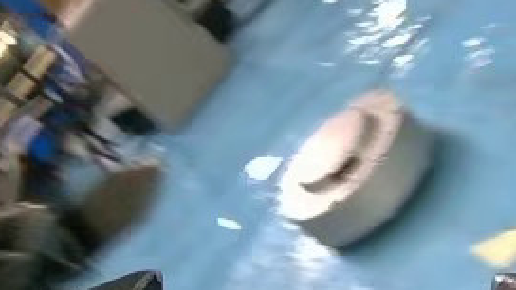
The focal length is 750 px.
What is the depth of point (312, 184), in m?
0.401
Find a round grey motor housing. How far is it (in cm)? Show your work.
Location: (348, 182)
Endpoints: (302, 226), (412, 116)
Apparent span = sqrt((412 - 302)**2 + (226 - 116)**2) = 156 px
Real span ~ 8.1 cm
Depth = focal length * real span / apparent span = 750 * 8.1 / 156 = 38.9 cm
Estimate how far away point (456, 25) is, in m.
0.499
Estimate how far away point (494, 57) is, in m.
0.438
